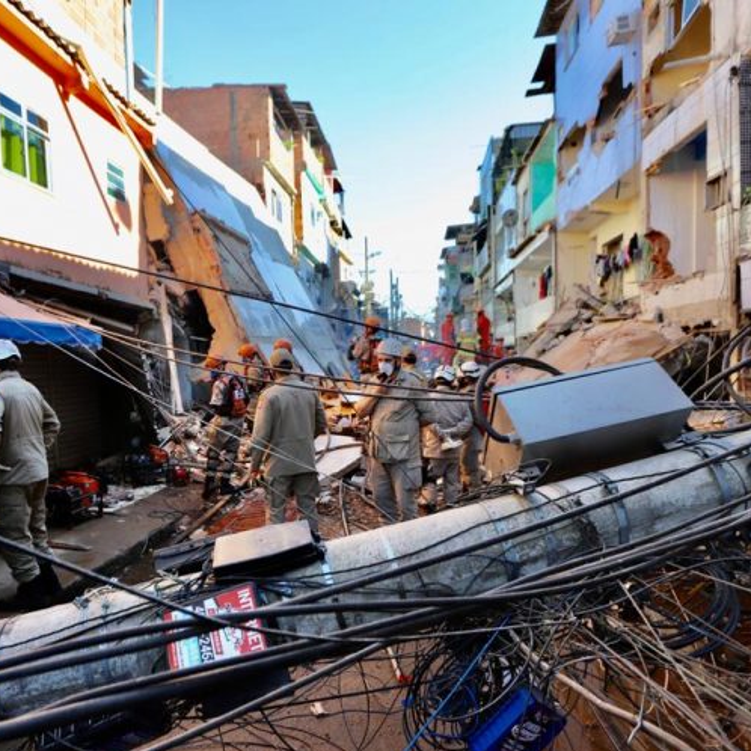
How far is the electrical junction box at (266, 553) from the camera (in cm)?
192.7
